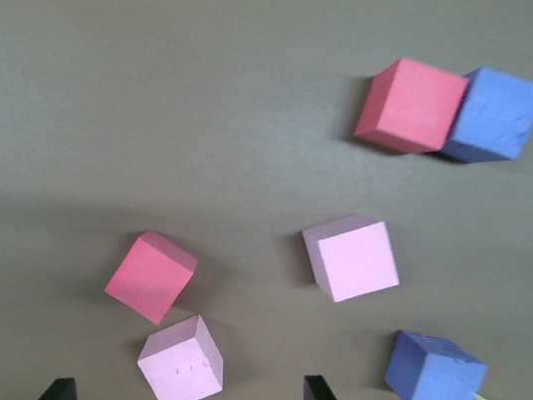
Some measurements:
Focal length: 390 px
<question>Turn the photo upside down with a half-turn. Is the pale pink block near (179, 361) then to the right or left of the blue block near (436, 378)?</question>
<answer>Right.</answer>
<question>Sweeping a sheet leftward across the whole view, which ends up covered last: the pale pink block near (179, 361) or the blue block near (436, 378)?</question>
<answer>The pale pink block.</answer>
